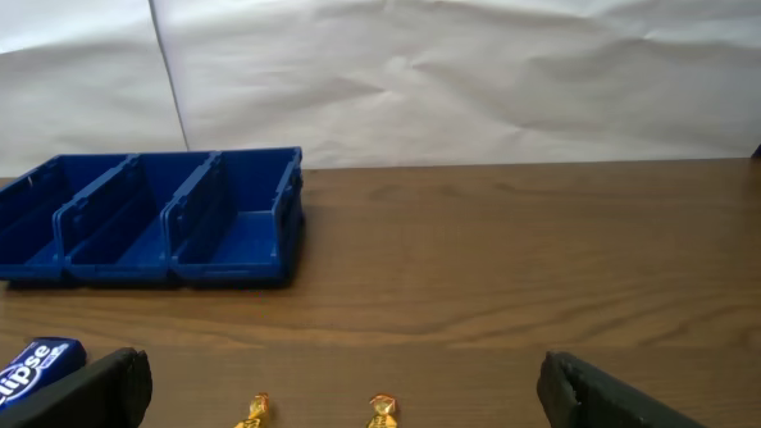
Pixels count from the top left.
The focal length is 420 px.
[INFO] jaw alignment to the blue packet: left 0.212 m, down 0.148 m
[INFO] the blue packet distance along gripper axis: 0.138 m
